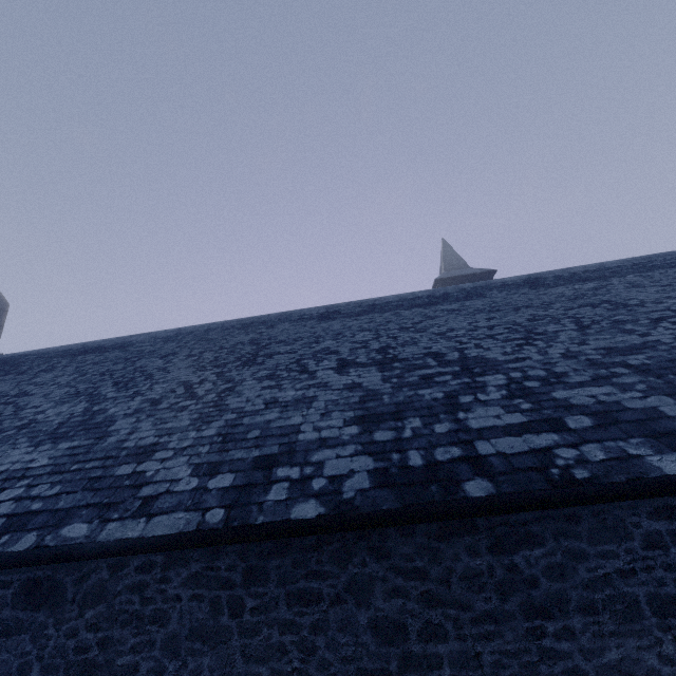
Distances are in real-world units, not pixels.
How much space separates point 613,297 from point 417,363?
6.31m

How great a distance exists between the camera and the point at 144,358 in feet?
33.7

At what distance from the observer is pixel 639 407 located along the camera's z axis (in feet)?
15.6

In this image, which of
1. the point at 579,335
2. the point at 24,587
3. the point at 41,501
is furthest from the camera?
the point at 579,335

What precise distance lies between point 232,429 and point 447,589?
3910 mm

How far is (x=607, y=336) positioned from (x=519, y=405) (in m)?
3.54

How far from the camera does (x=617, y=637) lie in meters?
3.36

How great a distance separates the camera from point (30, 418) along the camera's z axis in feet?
24.8

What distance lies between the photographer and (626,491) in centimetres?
364

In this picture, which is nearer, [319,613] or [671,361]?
[319,613]

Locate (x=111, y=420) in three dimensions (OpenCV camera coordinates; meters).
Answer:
(-4.60, 1.68, 6.86)

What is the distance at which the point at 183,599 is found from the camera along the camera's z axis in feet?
12.9

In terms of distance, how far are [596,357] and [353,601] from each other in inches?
231

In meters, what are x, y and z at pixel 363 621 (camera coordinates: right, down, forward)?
(0.28, 3.06, 3.65)

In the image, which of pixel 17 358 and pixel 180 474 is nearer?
pixel 180 474

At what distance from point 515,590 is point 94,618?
4.79 meters

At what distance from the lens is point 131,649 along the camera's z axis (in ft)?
12.5

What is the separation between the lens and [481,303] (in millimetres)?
10594

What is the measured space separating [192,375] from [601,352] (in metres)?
8.86

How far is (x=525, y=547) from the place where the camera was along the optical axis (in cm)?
372

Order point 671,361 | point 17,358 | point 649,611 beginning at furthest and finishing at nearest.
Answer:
1. point 17,358
2. point 671,361
3. point 649,611

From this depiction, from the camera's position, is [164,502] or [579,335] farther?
[579,335]

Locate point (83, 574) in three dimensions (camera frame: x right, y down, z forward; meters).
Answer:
(-3.11, 2.89, 4.14)
